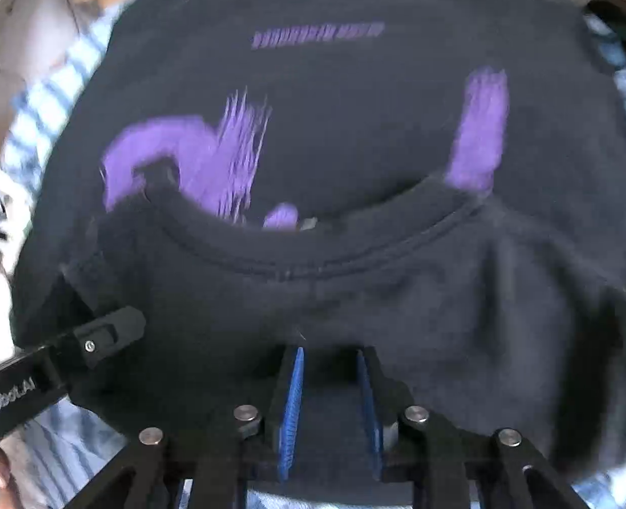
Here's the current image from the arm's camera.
The point at (216, 444) sits 2.5 in from the camera.
The point at (395, 9) is more remote from the camera than the point at (327, 321) by 2.2 in.
The point at (399, 94) appears at a camera distance of 6.4 in.
The segment joining the point at (327, 321) and the point at (403, 329) has a length of 1.3 in.
Seen from the camera, the point at (189, 45) lies further off than the point at (434, 385) by about 4.4 in.
